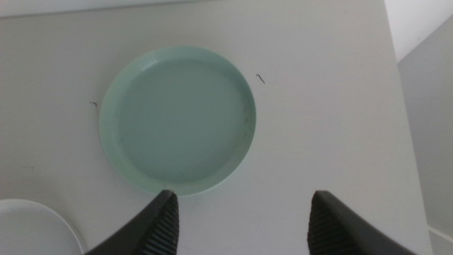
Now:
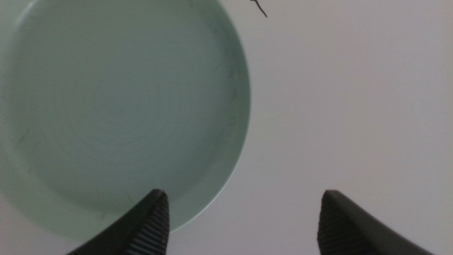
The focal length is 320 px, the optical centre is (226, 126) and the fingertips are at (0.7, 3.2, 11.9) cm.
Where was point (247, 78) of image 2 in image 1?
[254, 112]
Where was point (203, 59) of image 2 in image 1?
[230, 101]
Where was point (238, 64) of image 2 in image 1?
[249, 105]
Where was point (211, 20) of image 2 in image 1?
[235, 83]
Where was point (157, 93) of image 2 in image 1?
[202, 118]
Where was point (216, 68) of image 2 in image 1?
[237, 106]
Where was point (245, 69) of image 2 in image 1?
[253, 107]
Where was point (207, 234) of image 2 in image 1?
[225, 198]
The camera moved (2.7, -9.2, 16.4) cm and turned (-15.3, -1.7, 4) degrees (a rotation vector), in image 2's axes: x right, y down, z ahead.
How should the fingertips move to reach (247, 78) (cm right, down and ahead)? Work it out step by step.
Match in image 1: (254, 112)
Lens distortion: small
Corrected for the turn = (254, 112) rotated by (15.3, 1.7, -4) degrees = (261, 21)
Parallax in y = 21 − 78 = -57 px
Pixels from centre = 21 − 126 = -105 px
Depth = (focal length × move down − pixels from centre × move ahead) / parallax = (320 × (-9.2) − (-105) × 16.4) / (-57) = (-2944 − (-1722)) / (-57) = -1222 / (-57) = 21.4 cm
Right of the camera = (x − centre x) × depth / focal length = (247 − 226) × 21.4 / 320 = 1.4 cm
Down from the camera = (y − centre y) × depth / focal length = (78 − 126) × 21.4 / 320 = -3.2 cm
Offset = (right, down, depth) − fingertips = (1.4, -3.2, 21.4) − (0.7, 3.2, 11.9) = (0.7, -6.4, 9.5) cm
Between the fingers? no
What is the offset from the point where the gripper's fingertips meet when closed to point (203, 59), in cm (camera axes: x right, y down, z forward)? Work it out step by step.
Match in image 1: (230, 101)
Lens distortion: small
Corrected for the turn = (230, 101) rotated by (15.3, 1.7, -4) degrees = (235, 10)
Parallax in y = 10 − 59 = -49 px
Pixels from centre = 10 − 126 = -116 px
Depth = (focal length × move down − pixels from centre × move ahead) / parallax = (320 × (-9.2) − (-116) × 16.4) / (-49) = (-2944 − (-1902.4)) / (-49) = -1041.6 / (-49) = 21.3 cm
Right of the camera = (x − centre x) × depth / focal length = (203 − 226) × 21.3 / 320 = -1.5 cm
Down from the camera = (y − centre y) × depth / focal length = (59 − 126) × 21.3 / 320 = -4.5 cm
Offset = (right, down, depth) − fingertips = (-1.5, -4.5, 21.3) − (0.7, 3.2, 11.9) = (-2.2, -7.7, 9.4) cm
Between the fingers? no
